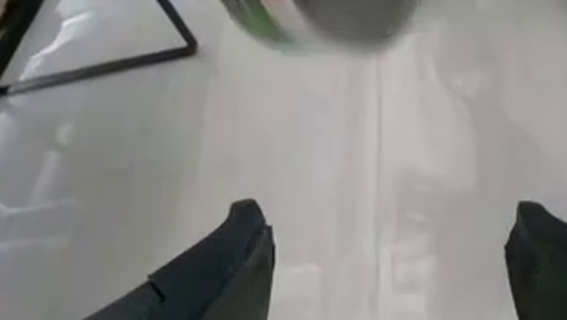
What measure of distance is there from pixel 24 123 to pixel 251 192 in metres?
0.230

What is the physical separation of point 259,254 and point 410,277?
192mm

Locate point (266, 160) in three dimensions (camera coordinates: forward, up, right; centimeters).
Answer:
(34.6, 0.0, -0.9)

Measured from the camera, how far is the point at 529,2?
33.1 centimetres

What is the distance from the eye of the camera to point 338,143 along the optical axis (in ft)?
1.085

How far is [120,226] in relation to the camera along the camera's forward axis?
0.363 m

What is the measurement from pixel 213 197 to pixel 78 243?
93 millimetres

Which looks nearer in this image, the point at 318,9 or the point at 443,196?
the point at 318,9

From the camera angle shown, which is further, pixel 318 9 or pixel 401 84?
pixel 401 84

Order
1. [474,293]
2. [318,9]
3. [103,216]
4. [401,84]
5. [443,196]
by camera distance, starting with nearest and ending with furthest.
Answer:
[318,9], [474,293], [443,196], [401,84], [103,216]

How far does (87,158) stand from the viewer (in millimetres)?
413

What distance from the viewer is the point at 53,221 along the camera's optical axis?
0.391m

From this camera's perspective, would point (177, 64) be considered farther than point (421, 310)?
Yes

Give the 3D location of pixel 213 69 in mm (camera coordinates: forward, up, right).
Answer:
(413, 63, -48)

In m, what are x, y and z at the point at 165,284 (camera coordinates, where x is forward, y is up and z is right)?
(0.076, -0.016, -0.015)

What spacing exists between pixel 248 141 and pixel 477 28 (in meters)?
0.154

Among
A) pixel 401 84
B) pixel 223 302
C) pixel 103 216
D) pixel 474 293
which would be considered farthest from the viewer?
pixel 103 216

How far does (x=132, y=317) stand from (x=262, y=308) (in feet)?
0.104

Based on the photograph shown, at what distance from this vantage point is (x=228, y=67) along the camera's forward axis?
0.408 m

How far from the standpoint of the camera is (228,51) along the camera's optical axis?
419mm

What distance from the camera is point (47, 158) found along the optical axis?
0.432m

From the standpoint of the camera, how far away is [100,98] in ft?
1.471

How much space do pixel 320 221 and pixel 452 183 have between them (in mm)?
70
